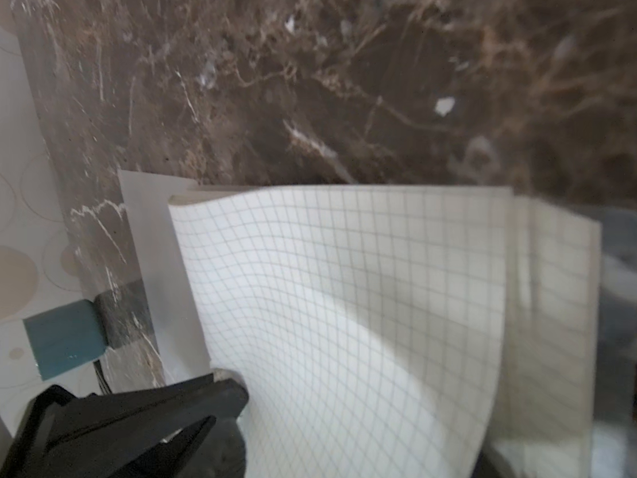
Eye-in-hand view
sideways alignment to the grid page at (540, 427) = 4.0 centimeters right
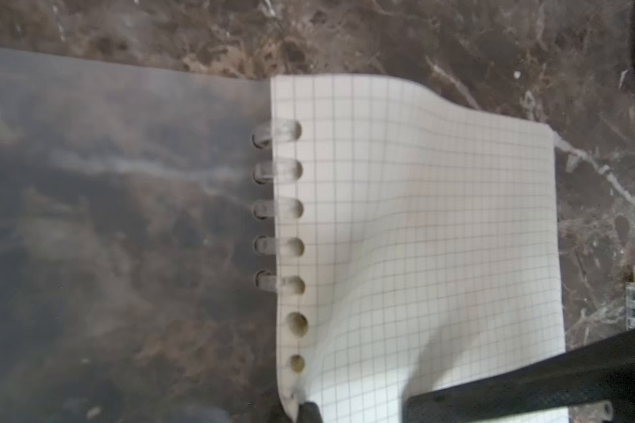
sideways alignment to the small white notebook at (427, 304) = 5.0 centimeters right
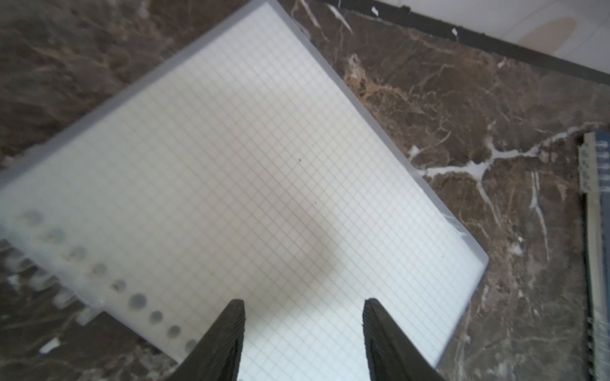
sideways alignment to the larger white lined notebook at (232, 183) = 3.6 centimeters left
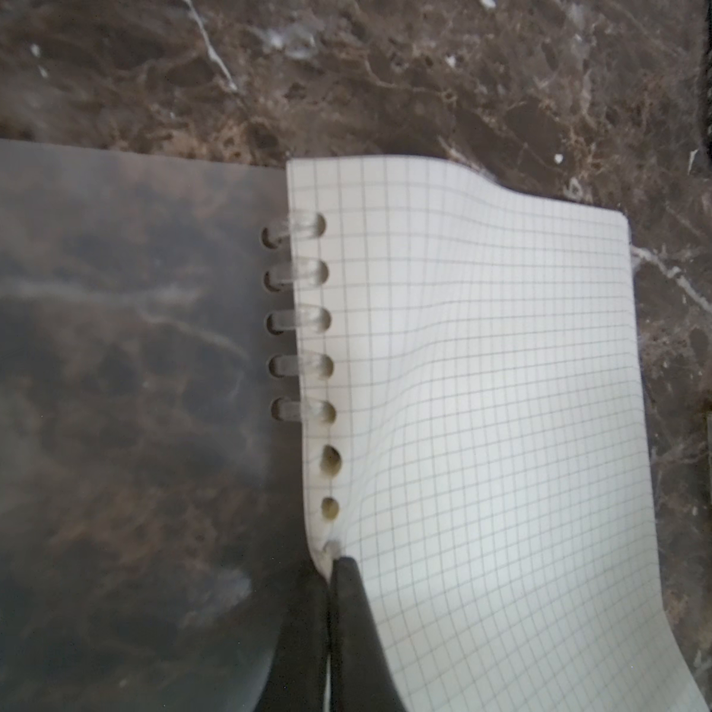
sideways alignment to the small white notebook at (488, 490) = 4.9 centimeters right
